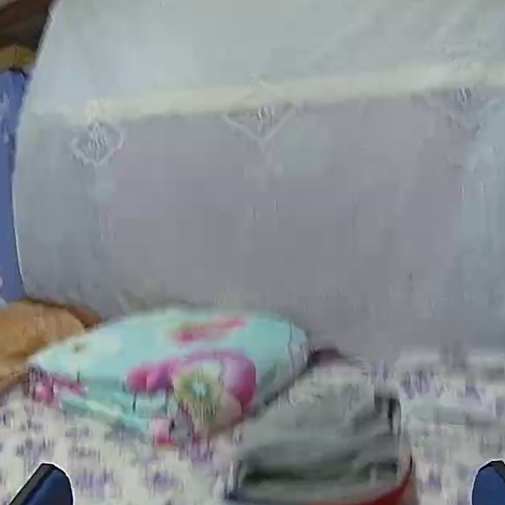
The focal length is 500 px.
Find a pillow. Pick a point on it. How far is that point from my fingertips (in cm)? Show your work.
Where the fingertips would meet: at (276, 464), depth ≈ 12.9 cm
Pillow: at (178, 376), depth ≈ 83.1 cm
Forward = object depth − fingertip depth = 83.1 − 12.9 = 70.2 cm
Right of the fingertips ≈ -15.9 cm
Down from the fingertips ≈ 4.8 cm
Straight-line distance = √(forward² + right² + down²) = √(70.2² + (-15.9)² + 4.8²) = 72.1 cm
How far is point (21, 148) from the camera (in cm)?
130.3
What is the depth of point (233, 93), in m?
1.08
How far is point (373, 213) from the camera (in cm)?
99.9
